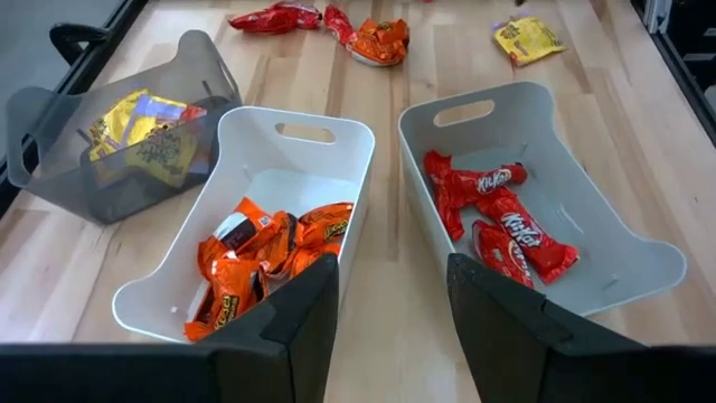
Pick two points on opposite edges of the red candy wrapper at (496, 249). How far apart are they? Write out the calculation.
True span ≈ 6.4 cm
Edge pixels: (472, 226), (532, 282)
Span in pixels = √((532 − 472)² + (282 − 226)²) = 82 px
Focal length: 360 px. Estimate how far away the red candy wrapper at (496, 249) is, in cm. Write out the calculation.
Distance = focal length × true span ÷ span in pixels = 360 × 6.4 ÷ 82 = 28.1 cm
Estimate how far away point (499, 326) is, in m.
0.074
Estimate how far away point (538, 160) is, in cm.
33.7
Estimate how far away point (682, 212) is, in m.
0.327
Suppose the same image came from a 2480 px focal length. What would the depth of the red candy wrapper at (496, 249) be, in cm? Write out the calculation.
Distance = focal length × true span ÷ span in pixels = 2480 × 6.4 ÷ 82 = 193.6 cm
